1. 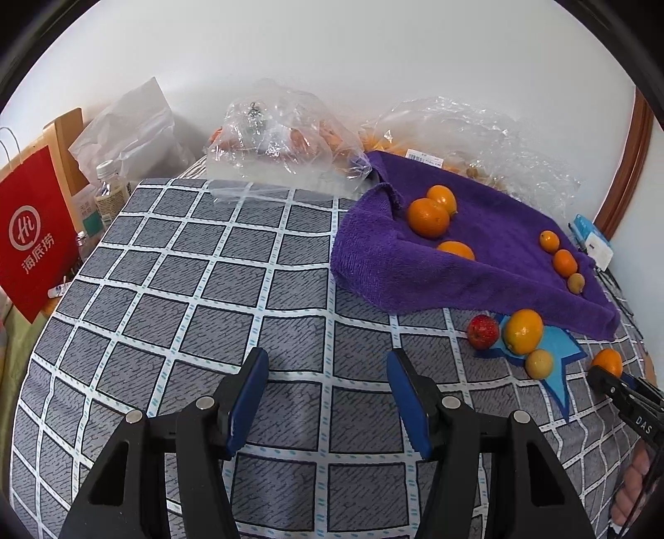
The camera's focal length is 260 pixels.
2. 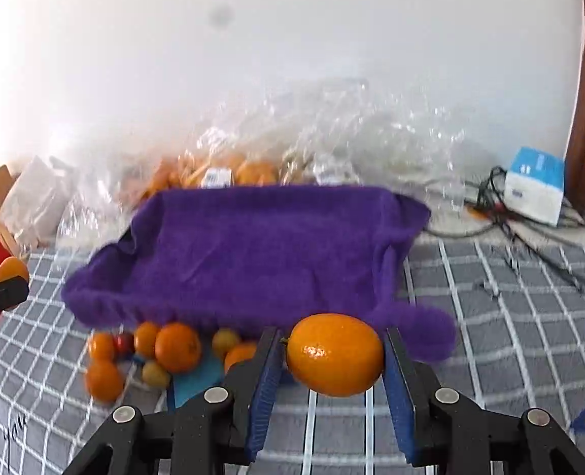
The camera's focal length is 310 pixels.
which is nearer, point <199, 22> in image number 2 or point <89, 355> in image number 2 point <89, 355> in image number 2
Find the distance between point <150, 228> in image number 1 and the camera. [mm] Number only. 177
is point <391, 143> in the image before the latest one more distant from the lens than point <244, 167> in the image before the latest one Yes.
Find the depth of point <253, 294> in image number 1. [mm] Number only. 153
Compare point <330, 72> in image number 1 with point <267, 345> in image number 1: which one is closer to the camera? point <267, 345> in image number 1
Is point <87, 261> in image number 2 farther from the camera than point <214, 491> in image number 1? Yes.
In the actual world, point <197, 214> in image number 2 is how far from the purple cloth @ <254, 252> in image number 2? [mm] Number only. 127
